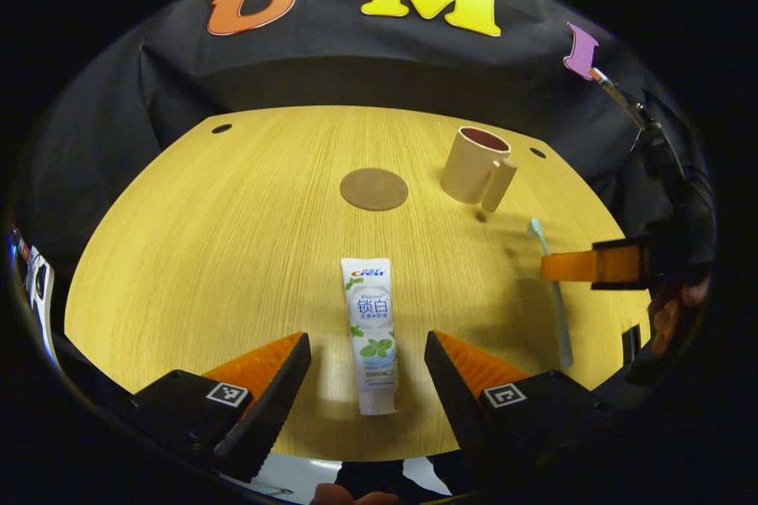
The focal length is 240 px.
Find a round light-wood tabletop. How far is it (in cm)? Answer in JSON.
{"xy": [198, 268], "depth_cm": 20.9}
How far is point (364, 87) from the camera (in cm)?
47.7
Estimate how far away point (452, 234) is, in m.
0.27
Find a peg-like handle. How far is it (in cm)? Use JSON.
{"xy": [499, 185], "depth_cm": 23.6}
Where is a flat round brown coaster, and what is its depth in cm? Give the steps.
Location: (374, 188)
Edges: (339, 189), (408, 189)
Size in the image = 408 - 339 = 69 px
Real size ≈ 9.4 cm
Distance from the camera = focal length * real size / size in the image = 240 * 9.4 / 69 = 32.7 cm
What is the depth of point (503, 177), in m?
0.22
